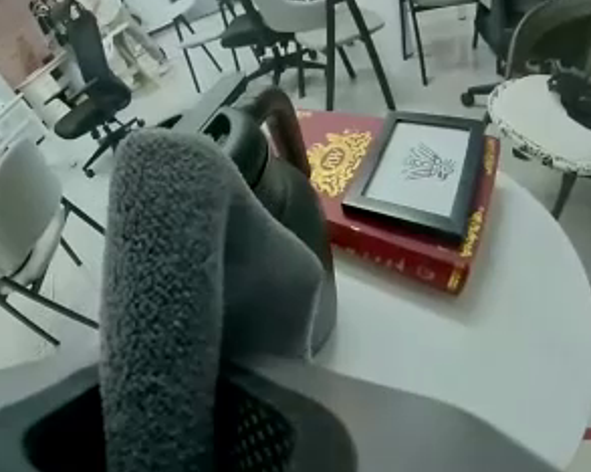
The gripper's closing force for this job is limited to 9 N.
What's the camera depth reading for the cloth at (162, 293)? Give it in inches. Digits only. 2.4
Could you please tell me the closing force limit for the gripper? 9 N
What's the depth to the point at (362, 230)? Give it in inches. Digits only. 11.9
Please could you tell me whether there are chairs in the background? Yes, there are several chairs in the background.
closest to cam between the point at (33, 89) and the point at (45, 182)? point at (45, 182)
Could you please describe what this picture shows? A gripper camera looks over a round white table holding a dark pitcher-like container with a grey fuzzy cloth in front of it, and a red and gold book with a black picture frame on top, with chairs in the background.
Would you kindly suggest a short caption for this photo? Tabletop items in a room with chairs
